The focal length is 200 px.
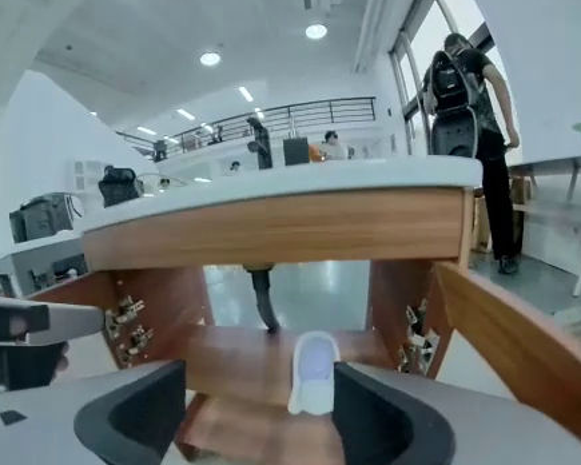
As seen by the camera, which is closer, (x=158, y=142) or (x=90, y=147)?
(x=90, y=147)

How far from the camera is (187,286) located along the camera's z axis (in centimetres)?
55.2

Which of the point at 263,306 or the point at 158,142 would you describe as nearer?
the point at 263,306

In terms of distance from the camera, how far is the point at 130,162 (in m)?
3.660

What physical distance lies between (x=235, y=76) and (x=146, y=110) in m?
3.298

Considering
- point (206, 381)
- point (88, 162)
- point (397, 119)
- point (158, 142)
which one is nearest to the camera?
point (206, 381)

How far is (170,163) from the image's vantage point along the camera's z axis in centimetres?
608.8

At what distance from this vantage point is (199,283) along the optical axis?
24.48 inches

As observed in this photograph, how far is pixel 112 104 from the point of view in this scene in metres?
4.876

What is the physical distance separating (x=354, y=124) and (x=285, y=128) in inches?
78.55

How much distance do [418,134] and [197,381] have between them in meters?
5.567

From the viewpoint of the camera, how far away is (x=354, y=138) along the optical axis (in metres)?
5.615

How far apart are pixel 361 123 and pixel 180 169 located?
575.6 centimetres

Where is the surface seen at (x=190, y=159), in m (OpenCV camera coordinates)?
(-3.205, -2.485, 6.040)

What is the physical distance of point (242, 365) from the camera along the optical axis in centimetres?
38.7

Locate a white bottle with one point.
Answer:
[314, 374]

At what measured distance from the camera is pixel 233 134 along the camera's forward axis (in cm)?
607.1

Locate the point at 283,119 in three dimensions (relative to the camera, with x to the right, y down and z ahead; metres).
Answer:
(-0.137, -3.405, 5.801)
